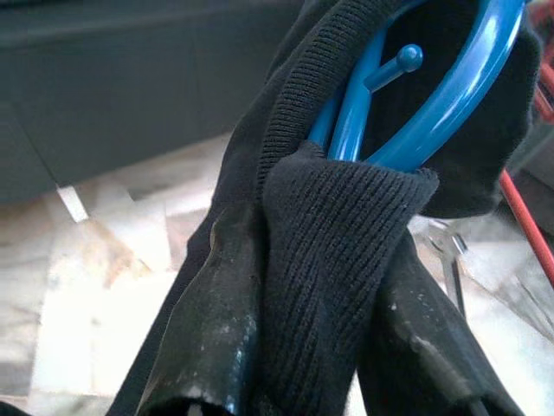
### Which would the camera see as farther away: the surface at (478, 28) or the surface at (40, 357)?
surface at (40, 357)

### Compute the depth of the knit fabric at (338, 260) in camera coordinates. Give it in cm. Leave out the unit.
5.9

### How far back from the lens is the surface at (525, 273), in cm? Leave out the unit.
96.6

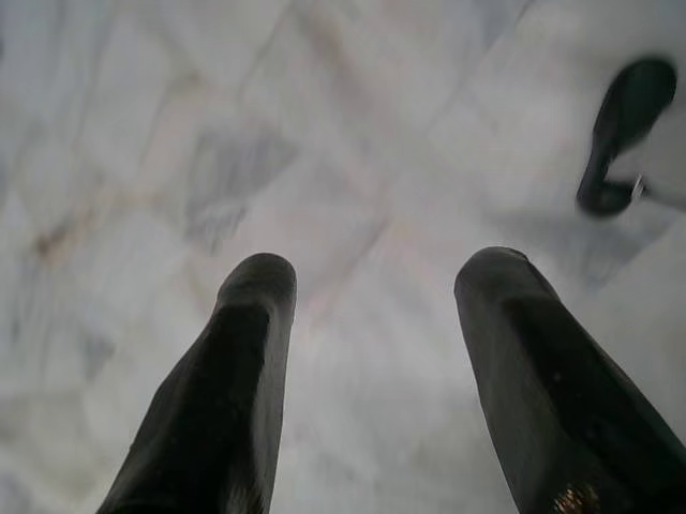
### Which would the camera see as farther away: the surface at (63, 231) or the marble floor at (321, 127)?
surface at (63, 231)

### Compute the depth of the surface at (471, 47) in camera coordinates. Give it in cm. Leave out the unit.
55.3

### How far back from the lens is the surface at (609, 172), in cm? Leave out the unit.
53.6

